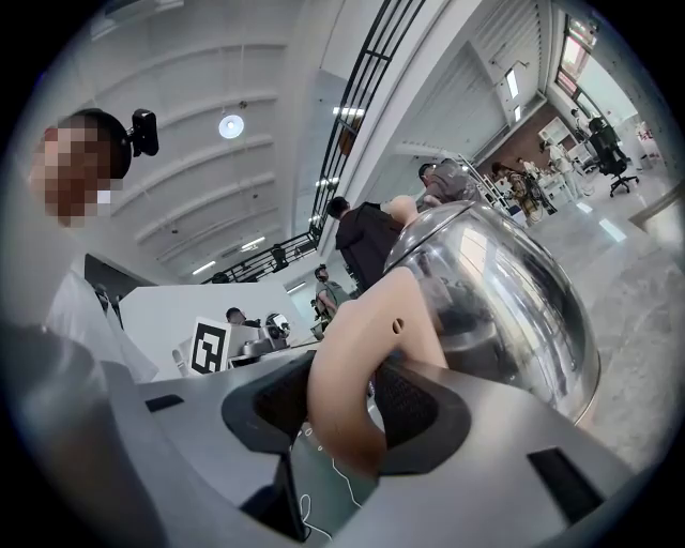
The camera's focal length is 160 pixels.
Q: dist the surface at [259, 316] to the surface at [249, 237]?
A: 5.68 m.
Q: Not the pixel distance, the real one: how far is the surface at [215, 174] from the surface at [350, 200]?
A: 4.46 m.
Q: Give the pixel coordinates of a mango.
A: No mango in view, so I can't say.
